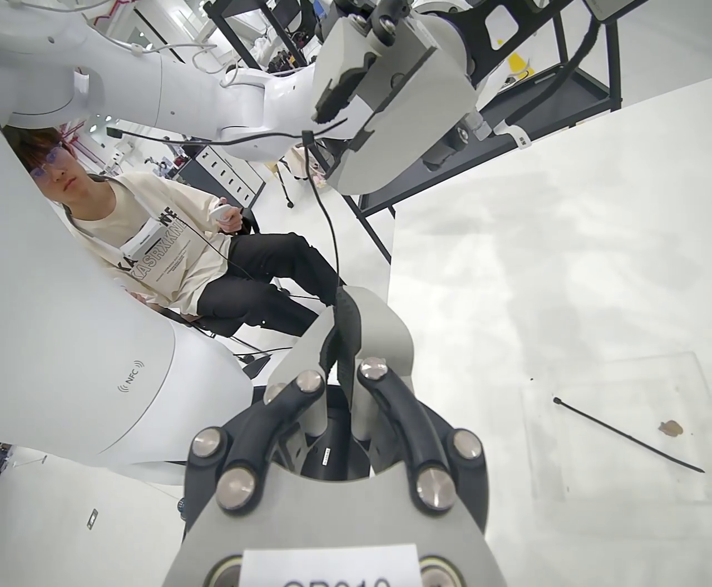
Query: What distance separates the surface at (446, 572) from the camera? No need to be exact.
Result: 5 centimetres
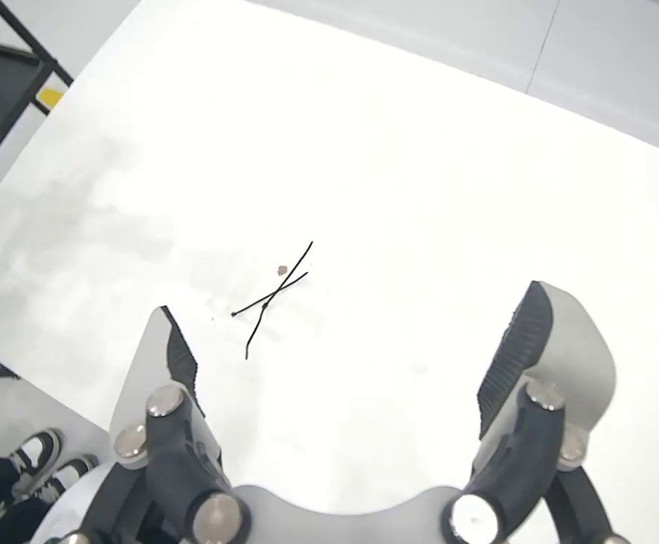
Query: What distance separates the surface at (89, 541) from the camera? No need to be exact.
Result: 7 centimetres
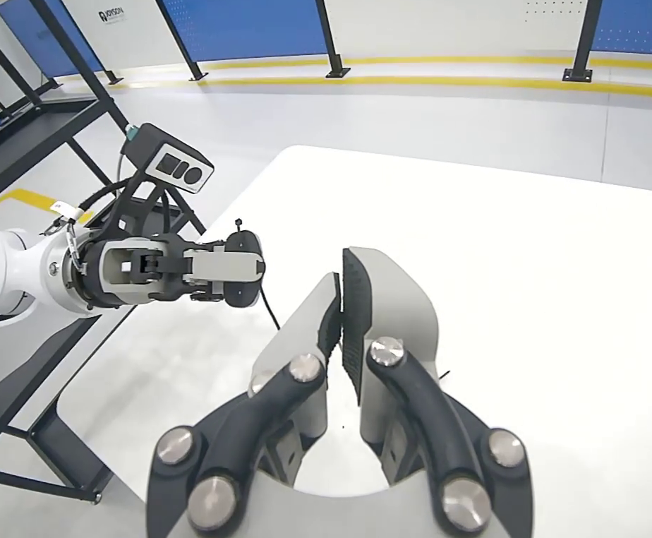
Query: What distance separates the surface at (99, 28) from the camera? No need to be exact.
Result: 227 centimetres
